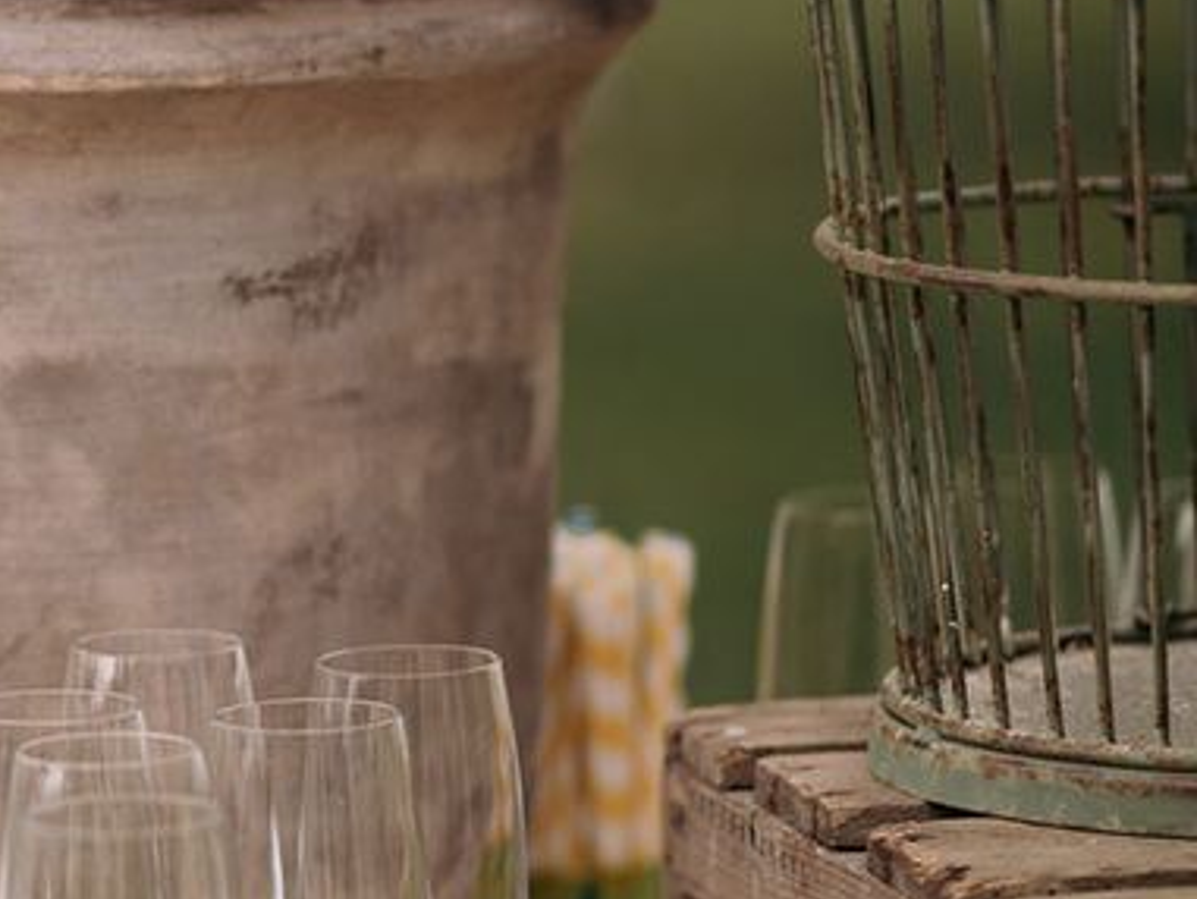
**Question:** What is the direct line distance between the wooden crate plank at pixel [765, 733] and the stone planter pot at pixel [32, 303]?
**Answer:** 21 centimetres

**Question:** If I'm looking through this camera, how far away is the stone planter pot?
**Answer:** 148 centimetres

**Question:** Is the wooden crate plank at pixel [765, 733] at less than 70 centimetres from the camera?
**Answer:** No

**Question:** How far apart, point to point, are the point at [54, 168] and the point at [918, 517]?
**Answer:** 22 centimetres

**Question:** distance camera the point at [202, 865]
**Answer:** 128 centimetres

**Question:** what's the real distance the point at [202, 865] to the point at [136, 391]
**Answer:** 23 centimetres

